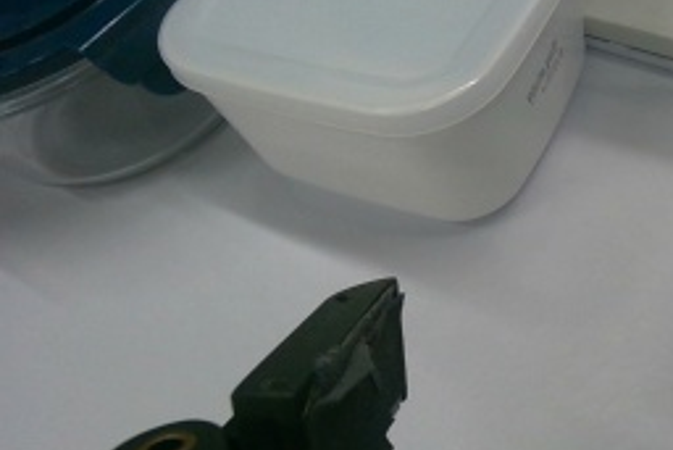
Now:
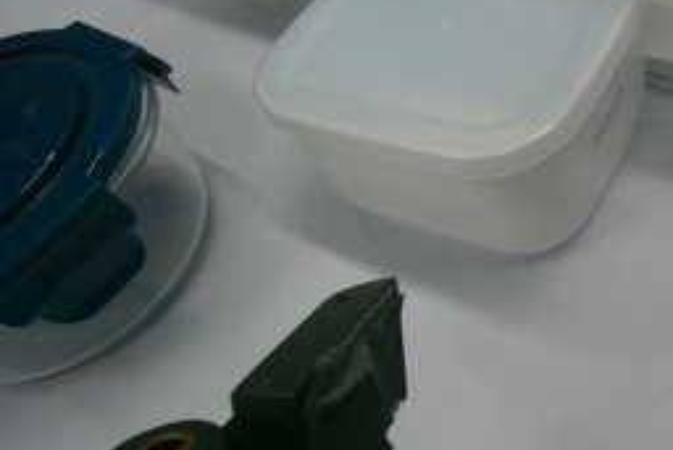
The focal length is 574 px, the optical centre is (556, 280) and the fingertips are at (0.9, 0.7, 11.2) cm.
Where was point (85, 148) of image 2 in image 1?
out of view
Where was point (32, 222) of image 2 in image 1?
out of view
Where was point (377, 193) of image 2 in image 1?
[300, 158]
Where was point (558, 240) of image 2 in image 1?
[495, 206]
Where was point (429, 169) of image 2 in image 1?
[349, 128]
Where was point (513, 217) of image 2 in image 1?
[443, 179]
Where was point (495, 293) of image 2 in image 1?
[430, 263]
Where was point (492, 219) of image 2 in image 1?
[421, 182]
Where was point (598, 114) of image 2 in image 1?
[529, 71]
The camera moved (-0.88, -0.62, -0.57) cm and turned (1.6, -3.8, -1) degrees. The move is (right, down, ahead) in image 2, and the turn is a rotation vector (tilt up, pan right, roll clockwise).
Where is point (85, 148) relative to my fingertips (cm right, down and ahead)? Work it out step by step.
Same point in image 1: out of view, so can't triangulate
Depth by eye ≈ 19.1 cm
Right of the camera ≈ -15.9 cm
Down from the camera ≈ -4.5 cm
Offset = (right, down, depth) − fingertips = (-15.9, -4.5, 19.1) − (0.9, 0.7, 11.2) = (-16.8, -5.2, 7.9) cm
Would closing now pinch that exact spot? no
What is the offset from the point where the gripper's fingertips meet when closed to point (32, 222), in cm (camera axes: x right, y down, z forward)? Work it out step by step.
Same point in image 1: out of view, so can't triangulate
Depth by eye ≈ 17.6 cm
Right of the camera = (x − centre x) × depth ÷ focal length = (32 − 556) × 17.6 ÷ 574 = -16.1 cm
Down from the camera = (y − centre y) × depth ÷ focal length = (222 − 280) × 17.6 ÷ 574 = -1.8 cm
Offset = (right, down, depth) − fingertips = (-16.1, -1.8, 17.6) − (0.9, 0.7, 11.2) = (-17.0, -2.5, 6.4) cm
Would closing now pinch that exact spot? no
